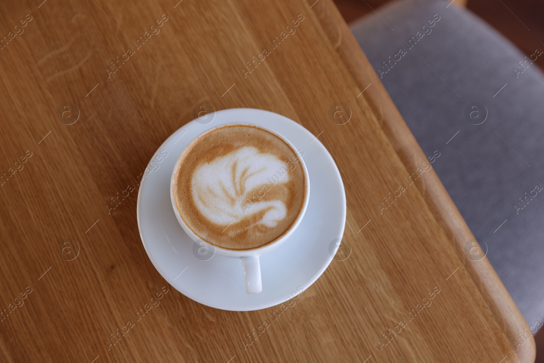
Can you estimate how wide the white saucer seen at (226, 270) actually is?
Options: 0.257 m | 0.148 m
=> 0.148 m
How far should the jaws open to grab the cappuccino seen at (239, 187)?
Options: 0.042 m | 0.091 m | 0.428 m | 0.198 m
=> 0.091 m
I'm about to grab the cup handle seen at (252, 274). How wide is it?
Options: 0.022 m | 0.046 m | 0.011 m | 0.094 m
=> 0.011 m
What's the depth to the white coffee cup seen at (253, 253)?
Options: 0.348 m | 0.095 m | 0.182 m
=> 0.348 m
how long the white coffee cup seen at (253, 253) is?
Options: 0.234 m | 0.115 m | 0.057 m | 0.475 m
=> 0.115 m
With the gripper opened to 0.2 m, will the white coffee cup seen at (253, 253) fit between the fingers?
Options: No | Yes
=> Yes
